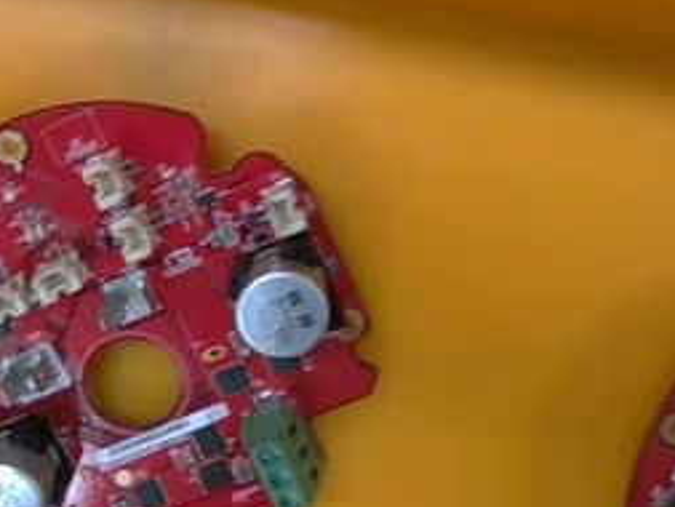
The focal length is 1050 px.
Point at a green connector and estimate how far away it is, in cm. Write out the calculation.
Pixel: (284, 454)
Endpoints: (264, 409), (308, 506)
Size in pixels = sqrt((308 - 264)**2 + (506 - 409)**2) = 107 px
Real size ~ 2.0 cm
Distance from the camera = focal length * real size / size in pixels = 1050 * 2.0 / 107 = 19.6 cm
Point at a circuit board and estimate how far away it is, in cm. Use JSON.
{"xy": [14, 270], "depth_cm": 19.4}
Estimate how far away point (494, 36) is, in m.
0.191
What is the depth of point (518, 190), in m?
0.195
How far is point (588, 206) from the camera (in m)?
0.194
